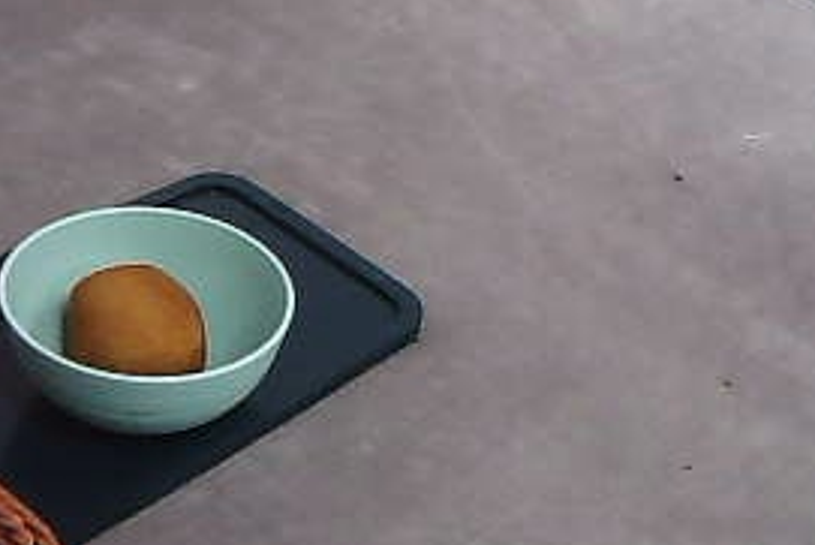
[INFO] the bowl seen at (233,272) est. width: 11.7cm.
